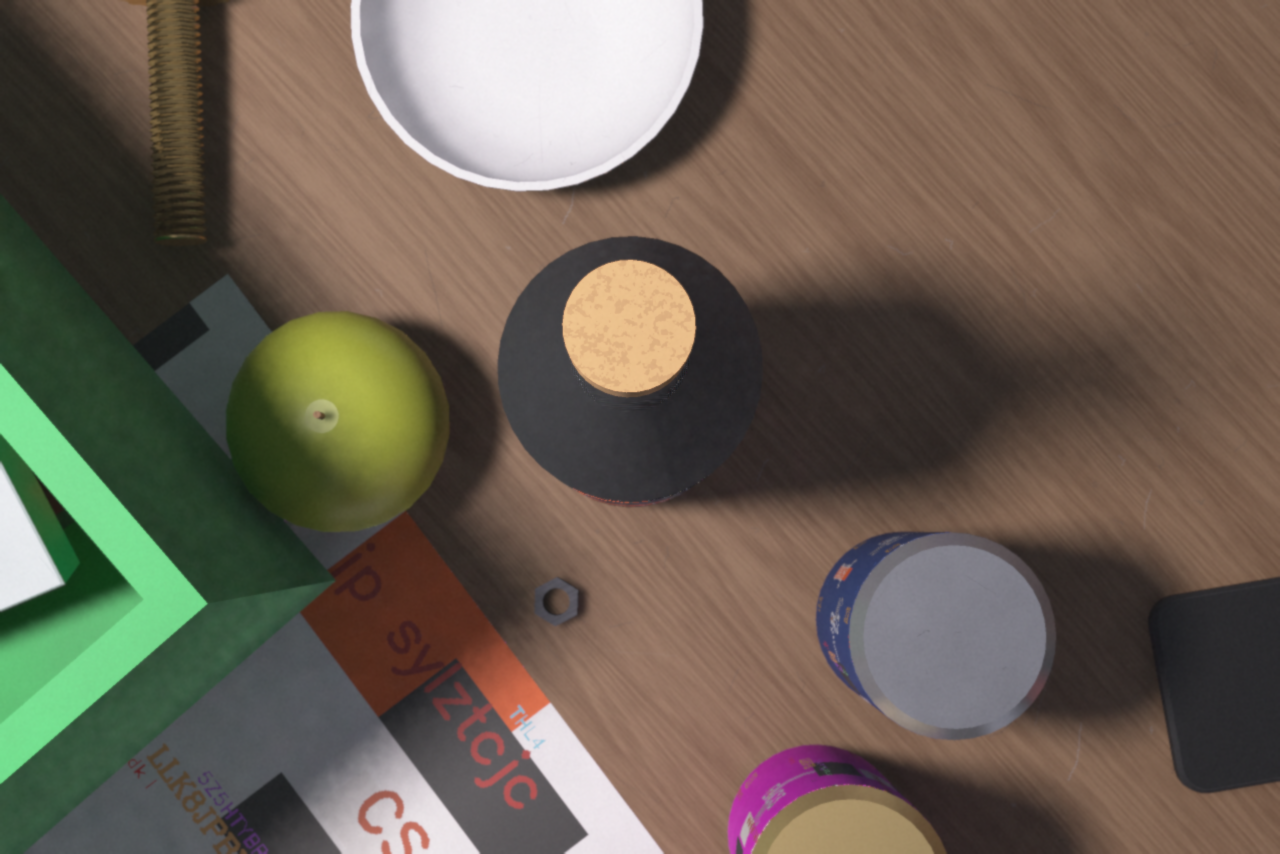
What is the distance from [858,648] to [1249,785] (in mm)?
204

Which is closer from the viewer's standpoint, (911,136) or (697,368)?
(697,368)

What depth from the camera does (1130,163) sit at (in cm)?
74.0

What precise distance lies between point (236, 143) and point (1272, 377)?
1.338ft

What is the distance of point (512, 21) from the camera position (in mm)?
738

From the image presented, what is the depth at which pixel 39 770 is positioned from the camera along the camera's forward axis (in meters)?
0.546

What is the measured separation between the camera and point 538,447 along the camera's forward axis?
0.540m

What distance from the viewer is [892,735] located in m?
0.728

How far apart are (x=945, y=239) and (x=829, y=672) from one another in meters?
0.172

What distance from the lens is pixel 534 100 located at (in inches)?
29.00

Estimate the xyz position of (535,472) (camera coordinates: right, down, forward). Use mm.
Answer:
(-40, 17, 733)

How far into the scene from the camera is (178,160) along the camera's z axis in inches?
27.81

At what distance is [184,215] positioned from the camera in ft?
2.323

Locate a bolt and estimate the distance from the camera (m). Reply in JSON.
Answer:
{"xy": [176, 119], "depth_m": 0.709}

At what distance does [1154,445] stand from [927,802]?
16.1 cm

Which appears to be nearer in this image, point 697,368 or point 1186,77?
point 697,368

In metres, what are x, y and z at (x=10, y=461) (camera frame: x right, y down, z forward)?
(-0.219, 0.012, 0.669)

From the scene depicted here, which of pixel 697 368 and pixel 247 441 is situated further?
pixel 247 441

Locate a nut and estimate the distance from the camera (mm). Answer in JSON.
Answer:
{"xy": [545, 612], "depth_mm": 722}
